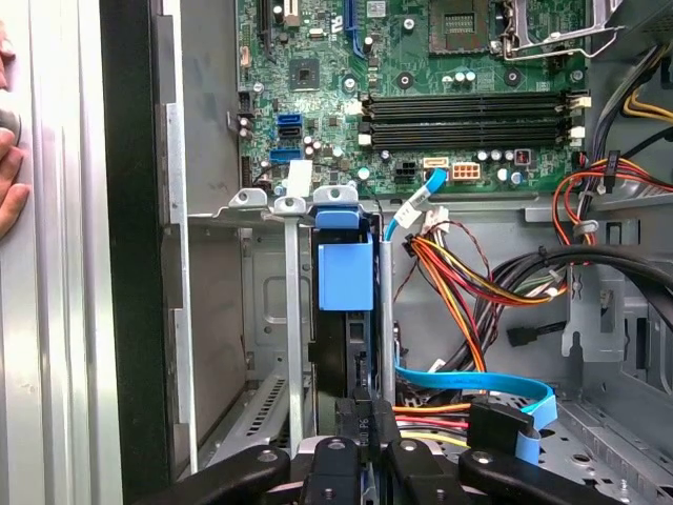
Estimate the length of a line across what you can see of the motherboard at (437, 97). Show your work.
True span ≈ 23.4 cm
Edges: (239, 97), (579, 97)
Span in pixels = 579 - 239 = 340 px
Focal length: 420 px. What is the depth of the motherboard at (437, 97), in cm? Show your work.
Depth = focal length × true span / span in pixels = 420 × 23.4 / 340 = 28.9 cm
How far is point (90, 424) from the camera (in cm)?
34.2
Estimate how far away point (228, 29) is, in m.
0.289
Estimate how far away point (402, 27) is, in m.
0.295
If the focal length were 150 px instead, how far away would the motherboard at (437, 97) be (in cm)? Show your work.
Depth = focal length × true span / span in pixels = 150 × 23.4 / 340 = 10.3 cm
